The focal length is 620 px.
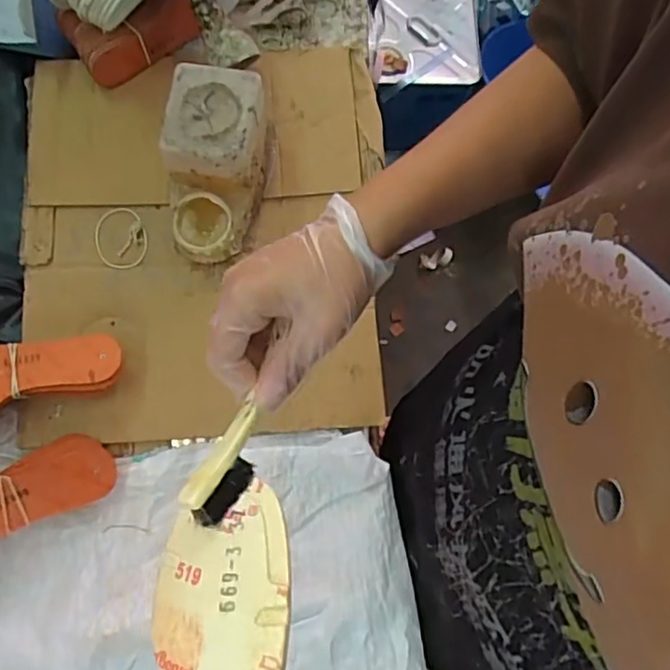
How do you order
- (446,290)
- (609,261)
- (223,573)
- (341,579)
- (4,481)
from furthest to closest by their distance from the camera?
(446,290)
(341,579)
(4,481)
(223,573)
(609,261)

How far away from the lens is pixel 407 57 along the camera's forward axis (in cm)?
130.5

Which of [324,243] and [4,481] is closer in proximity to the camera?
[324,243]

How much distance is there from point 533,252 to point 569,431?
0.083 metres

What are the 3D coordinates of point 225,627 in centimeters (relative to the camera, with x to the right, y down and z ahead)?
(-5.4, 14.1, 30.4)

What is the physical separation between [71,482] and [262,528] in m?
0.408

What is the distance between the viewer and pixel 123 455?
70.7 cm

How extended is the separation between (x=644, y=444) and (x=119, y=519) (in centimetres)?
59.6

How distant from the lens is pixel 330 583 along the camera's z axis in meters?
0.693

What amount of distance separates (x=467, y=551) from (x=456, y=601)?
0.086m

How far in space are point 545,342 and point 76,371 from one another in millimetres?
543

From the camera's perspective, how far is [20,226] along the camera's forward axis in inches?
29.46

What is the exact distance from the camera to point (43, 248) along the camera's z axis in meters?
0.740

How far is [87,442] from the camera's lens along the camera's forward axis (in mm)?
691

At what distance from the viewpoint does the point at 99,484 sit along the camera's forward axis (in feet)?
2.160

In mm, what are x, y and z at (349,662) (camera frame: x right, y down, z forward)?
(13, 343, 671)

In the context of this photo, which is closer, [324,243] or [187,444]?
[324,243]

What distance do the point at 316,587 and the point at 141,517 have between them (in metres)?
0.207

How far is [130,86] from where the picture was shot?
0.829 metres

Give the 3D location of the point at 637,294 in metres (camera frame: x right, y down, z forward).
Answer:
(0.107, -0.015, 0.225)

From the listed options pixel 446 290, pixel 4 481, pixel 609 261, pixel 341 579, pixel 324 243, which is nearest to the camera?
pixel 609 261

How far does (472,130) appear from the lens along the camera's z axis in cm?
37.5

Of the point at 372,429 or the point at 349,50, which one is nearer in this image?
the point at 372,429
